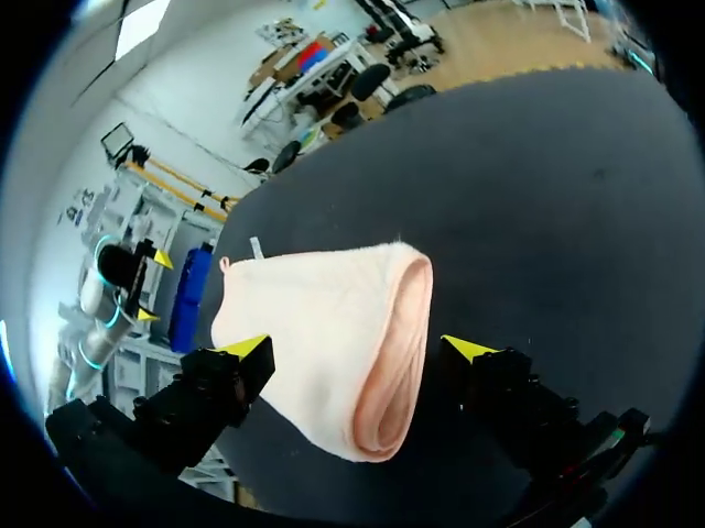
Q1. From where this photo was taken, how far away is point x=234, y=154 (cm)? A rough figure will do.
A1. Approximately 192 centimeters.

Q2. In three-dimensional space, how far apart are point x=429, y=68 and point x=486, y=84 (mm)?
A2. Approximately 2058 millimeters.

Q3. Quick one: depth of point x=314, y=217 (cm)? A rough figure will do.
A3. Approximately 33 centimeters.

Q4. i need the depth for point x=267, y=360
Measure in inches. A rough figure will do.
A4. Approximately 4 inches.

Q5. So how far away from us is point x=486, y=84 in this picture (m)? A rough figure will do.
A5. Approximately 0.20 meters.

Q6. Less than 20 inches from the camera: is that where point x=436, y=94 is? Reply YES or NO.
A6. YES.

